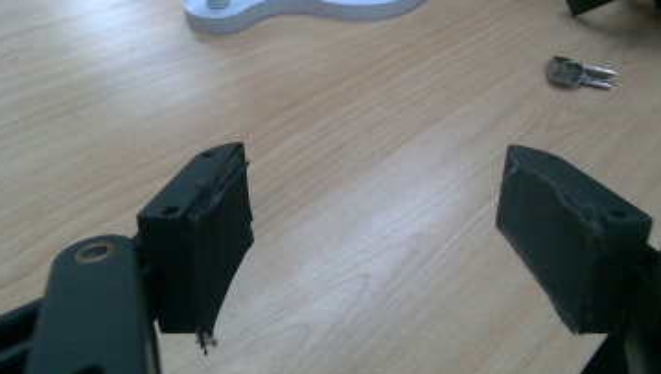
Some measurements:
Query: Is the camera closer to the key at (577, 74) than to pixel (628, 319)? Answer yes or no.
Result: No.
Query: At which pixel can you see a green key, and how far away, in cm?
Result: Not in the image.
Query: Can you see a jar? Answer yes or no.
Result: No.
